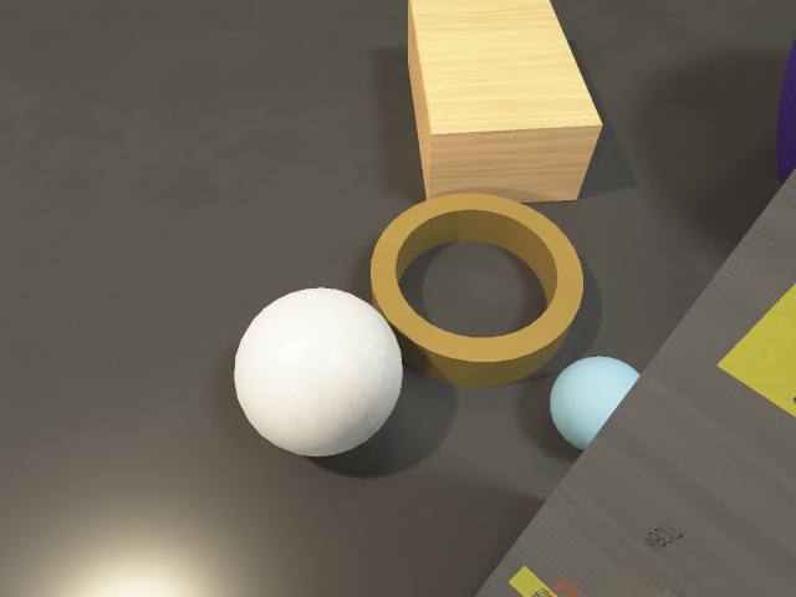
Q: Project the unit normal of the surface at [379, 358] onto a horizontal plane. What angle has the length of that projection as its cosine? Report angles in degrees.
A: 39
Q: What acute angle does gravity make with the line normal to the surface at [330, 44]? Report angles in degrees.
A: 0
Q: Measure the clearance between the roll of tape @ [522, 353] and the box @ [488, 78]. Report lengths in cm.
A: 1.3
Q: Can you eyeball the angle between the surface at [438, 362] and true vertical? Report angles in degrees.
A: 0
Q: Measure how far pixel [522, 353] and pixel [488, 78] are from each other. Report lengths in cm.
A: 15.4
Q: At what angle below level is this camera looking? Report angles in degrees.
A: 55
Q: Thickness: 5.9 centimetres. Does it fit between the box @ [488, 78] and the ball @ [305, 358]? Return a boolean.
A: true
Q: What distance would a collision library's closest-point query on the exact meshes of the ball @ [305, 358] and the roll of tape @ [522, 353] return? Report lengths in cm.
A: 0.8
